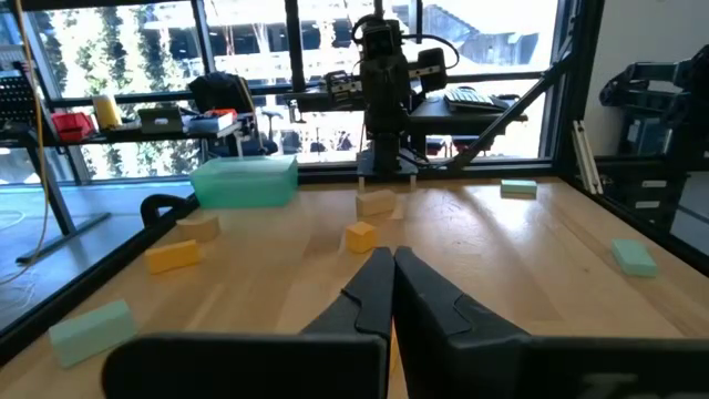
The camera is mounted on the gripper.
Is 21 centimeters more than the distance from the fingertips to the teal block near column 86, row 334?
nope
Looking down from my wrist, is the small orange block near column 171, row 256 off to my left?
yep
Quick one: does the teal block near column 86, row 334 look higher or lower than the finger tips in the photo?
lower
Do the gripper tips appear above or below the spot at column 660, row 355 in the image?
above
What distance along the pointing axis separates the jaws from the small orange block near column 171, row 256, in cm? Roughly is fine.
roughly 32 centimeters
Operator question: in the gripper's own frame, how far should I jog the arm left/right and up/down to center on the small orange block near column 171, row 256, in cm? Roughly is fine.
left: 26 centimeters and down: 17 centimeters
